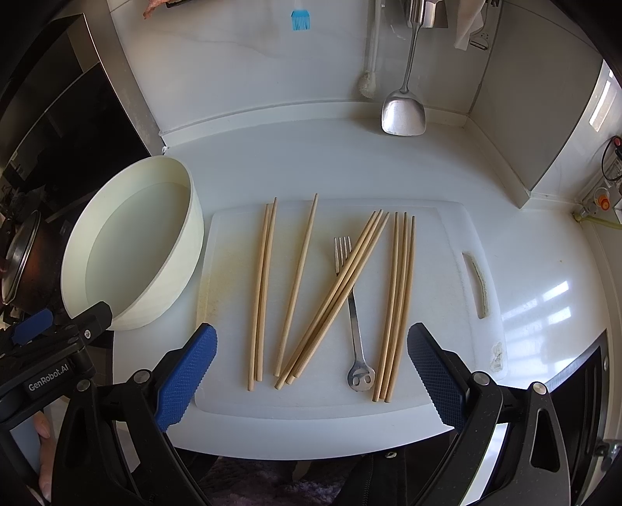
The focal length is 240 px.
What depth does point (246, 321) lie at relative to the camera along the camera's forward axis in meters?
0.259

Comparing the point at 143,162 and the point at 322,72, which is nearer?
the point at 143,162

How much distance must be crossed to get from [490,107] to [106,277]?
82.6 centimetres

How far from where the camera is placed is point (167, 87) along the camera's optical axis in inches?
12.43

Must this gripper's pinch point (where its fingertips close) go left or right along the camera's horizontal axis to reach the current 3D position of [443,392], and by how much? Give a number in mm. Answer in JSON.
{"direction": "right", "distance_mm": 47}

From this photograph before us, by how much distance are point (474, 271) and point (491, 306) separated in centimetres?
5.6

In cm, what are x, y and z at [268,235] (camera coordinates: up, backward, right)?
(3.8, -30.2, -5.6)

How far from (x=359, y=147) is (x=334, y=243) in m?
0.219

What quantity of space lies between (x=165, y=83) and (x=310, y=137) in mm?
332

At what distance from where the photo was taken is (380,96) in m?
0.396

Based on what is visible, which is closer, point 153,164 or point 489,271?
point 489,271

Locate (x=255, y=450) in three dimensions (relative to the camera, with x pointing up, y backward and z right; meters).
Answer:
(-0.205, -0.203, -0.063)

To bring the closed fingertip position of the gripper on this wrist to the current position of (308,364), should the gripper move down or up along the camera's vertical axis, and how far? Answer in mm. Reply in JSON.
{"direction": "down", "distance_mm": 67}

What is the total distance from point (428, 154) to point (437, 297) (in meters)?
0.290

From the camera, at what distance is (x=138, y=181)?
33.3cm

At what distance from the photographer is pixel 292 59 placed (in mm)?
323

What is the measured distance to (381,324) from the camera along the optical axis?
251 mm

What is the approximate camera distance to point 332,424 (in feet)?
0.698

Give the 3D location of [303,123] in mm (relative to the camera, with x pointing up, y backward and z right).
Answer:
(295, -434, -19)

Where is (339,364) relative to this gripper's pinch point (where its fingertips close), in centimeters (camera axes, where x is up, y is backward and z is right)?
(-6.7, -10.6, 2.8)

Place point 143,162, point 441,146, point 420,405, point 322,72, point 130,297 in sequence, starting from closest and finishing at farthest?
point 420,405
point 130,297
point 143,162
point 322,72
point 441,146

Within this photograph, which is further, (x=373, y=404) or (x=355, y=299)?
(x=355, y=299)

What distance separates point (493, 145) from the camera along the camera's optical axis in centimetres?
36.5

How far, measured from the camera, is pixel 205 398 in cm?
22.4

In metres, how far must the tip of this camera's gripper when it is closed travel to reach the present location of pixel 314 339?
0.116

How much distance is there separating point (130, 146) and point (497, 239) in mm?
711

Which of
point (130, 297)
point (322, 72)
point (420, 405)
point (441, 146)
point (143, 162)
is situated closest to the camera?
point (420, 405)
